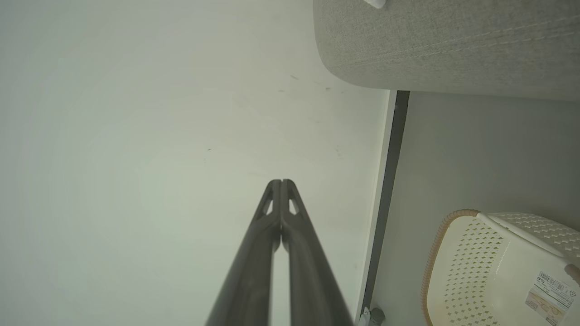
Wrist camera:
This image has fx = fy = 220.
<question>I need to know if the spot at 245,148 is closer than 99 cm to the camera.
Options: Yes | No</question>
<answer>Yes</answer>
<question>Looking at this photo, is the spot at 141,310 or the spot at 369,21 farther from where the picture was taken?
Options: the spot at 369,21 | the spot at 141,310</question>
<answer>the spot at 141,310</answer>
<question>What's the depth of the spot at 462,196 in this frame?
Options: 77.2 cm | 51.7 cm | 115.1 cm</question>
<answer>51.7 cm</answer>
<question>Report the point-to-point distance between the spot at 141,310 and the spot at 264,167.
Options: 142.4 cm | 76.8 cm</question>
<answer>76.8 cm</answer>
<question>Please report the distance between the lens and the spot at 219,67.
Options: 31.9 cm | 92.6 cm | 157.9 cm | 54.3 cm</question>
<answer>54.3 cm</answer>
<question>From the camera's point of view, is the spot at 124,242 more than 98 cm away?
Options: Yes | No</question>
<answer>No</answer>
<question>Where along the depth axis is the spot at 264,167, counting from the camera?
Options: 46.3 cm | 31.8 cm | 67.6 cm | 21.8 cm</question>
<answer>67.6 cm</answer>
